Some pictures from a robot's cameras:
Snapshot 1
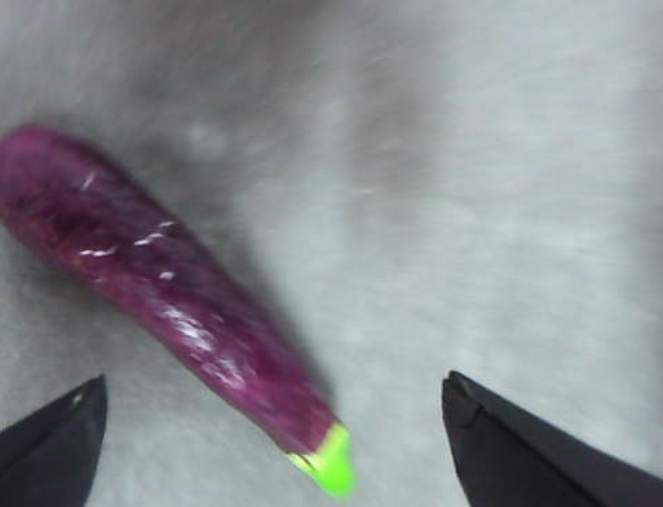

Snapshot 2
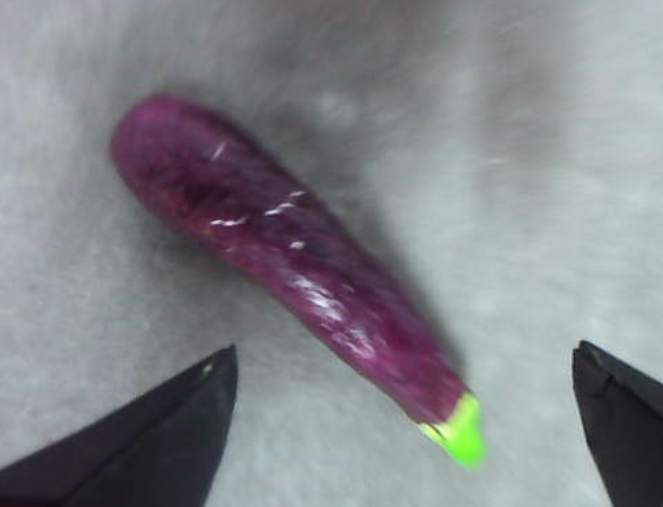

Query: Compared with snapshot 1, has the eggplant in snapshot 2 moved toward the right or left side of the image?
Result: Right
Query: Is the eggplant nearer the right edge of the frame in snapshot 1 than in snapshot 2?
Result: No
